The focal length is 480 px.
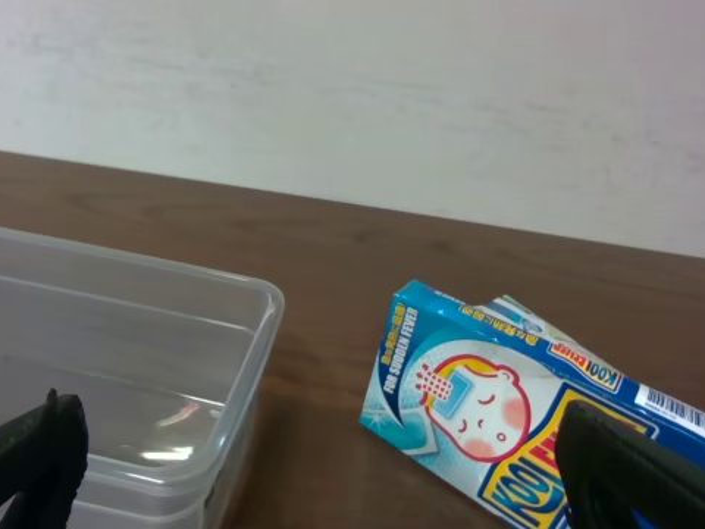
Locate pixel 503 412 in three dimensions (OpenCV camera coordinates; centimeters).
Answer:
(7.6, 7.5, 24.7)

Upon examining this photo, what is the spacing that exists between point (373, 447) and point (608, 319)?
295mm

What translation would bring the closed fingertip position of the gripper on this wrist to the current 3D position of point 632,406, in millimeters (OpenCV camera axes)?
(128, 27, 120)

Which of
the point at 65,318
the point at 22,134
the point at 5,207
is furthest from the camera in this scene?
the point at 22,134

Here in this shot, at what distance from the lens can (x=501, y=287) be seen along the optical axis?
0.49 meters

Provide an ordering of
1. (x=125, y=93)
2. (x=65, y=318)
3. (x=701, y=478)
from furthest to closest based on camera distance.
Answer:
(x=125, y=93) > (x=65, y=318) > (x=701, y=478)

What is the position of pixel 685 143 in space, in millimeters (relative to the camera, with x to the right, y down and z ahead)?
(365, -134, 546)

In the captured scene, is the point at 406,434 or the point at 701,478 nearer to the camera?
the point at 701,478

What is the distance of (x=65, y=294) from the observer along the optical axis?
0.27m

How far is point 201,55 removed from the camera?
537mm

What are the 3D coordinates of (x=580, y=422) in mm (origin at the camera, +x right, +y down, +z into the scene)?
(41, 28, 88)

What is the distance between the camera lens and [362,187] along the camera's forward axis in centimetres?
60.1

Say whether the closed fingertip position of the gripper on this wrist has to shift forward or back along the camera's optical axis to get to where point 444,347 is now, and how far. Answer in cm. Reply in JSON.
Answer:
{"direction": "forward", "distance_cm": 16.0}

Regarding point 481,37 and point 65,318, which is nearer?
point 65,318

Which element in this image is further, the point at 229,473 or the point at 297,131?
the point at 297,131

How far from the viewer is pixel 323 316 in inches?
15.83

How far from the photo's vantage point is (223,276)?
256mm

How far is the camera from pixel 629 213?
23.39 inches

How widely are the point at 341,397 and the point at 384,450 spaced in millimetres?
47

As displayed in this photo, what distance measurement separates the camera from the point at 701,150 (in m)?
0.55

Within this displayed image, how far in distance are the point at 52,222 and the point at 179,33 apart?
255mm

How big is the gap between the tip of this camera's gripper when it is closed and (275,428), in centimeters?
21.5

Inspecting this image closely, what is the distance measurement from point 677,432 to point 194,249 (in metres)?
0.40

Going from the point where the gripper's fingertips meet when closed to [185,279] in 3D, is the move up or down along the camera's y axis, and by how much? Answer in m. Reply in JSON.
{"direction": "up", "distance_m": 0.026}

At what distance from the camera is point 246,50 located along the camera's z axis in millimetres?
530

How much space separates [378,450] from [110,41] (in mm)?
542

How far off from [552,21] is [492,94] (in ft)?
0.29
